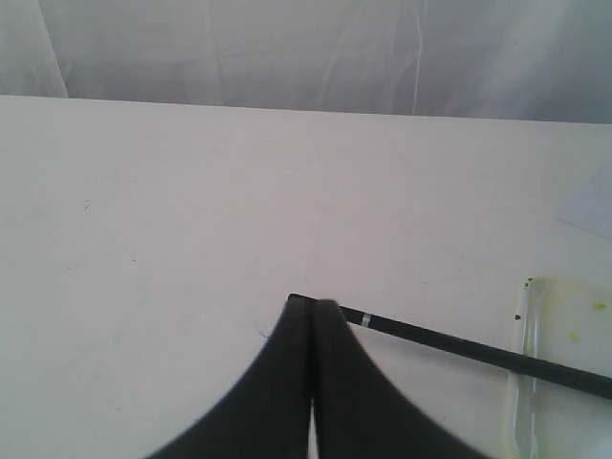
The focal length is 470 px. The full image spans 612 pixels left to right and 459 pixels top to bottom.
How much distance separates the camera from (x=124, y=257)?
0.413 metres

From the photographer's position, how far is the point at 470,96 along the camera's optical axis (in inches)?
29.39

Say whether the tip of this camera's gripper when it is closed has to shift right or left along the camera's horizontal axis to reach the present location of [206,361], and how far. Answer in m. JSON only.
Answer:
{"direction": "left", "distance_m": 0.068}

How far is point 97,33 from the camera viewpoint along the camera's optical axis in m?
0.742

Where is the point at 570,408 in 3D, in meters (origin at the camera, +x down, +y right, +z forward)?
(0.122, 0.163, 0.290)

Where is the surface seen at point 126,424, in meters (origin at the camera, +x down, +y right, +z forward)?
(0.127, -0.105, 0.281)

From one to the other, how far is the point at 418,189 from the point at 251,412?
1.527 feet

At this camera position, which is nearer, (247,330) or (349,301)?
(247,330)

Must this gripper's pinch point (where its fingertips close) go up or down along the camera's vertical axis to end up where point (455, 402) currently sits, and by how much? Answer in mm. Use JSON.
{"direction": "down", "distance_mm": 88}

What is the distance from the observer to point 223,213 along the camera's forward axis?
472 millimetres

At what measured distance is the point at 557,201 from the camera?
0.499 metres

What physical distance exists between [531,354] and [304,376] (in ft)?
0.948

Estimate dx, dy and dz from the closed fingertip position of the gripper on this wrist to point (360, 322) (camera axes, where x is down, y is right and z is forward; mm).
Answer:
(45, 36, 195)

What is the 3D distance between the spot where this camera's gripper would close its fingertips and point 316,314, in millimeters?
16

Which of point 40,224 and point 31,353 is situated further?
point 40,224

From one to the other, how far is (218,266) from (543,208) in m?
0.333

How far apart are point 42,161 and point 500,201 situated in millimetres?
521

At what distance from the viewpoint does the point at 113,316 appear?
355mm

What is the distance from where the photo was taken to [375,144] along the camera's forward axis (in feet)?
1.995

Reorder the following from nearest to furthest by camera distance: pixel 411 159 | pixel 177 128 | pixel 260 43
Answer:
pixel 411 159, pixel 177 128, pixel 260 43

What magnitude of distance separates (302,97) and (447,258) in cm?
44.8

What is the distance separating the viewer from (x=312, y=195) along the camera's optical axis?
0.500m

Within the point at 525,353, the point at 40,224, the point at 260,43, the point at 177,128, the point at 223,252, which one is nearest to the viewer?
the point at 525,353

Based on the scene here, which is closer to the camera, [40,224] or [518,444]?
[518,444]

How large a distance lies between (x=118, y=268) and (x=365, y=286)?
0.209 metres

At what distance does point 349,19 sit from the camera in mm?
710

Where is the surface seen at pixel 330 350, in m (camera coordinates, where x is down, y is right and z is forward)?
(0.027, 0.005, 0.090)
